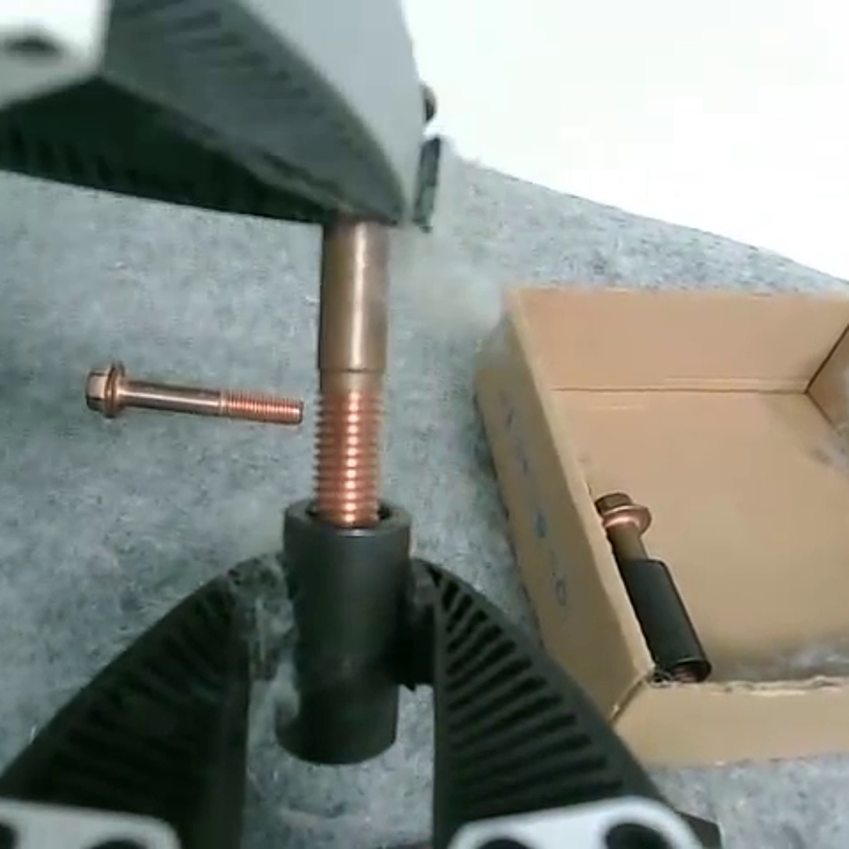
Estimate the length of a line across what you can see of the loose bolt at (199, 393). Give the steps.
True size ≈ 7.1 cm
Endpoints: (85, 388), (290, 398)
Size in pixels = √((290 − 85)² + (398 − 388)²) = 205 px
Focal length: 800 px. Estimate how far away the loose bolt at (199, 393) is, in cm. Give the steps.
Distance from the camera = focal length × true size / size in pixels = 800 × 7.1 / 205 = 27.7 cm
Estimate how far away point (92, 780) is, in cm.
7.9
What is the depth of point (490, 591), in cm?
24.9
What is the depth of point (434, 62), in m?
0.456
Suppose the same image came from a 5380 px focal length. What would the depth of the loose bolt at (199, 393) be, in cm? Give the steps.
Distance from the camera = focal length × true size / size in pixels = 5380 × 7.1 / 205 = 186.3 cm
